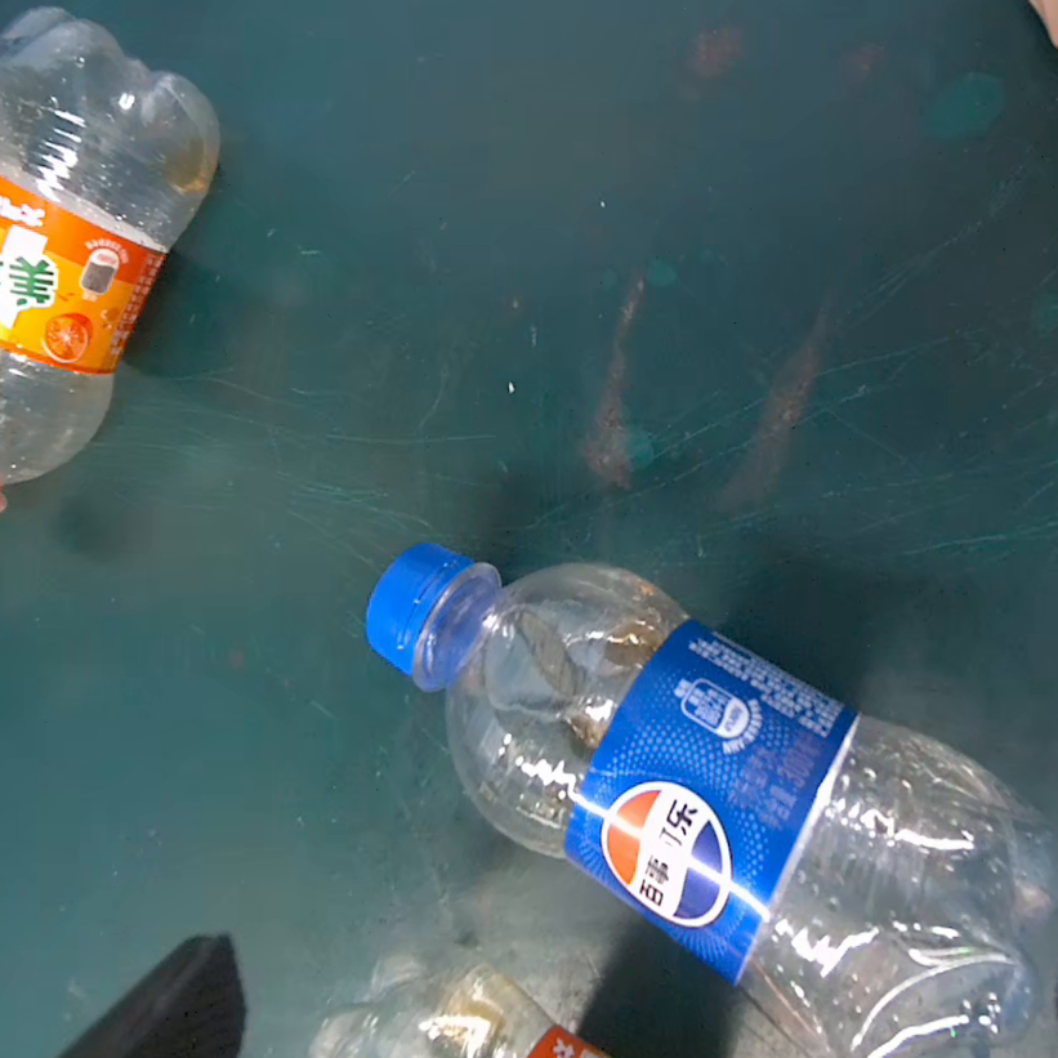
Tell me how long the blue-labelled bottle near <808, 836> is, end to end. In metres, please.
0.155
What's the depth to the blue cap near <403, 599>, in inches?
8.2
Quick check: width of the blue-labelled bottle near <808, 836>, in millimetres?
53
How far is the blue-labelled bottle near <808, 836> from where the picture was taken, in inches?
6.3
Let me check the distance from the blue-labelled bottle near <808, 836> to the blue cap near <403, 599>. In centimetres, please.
10.5
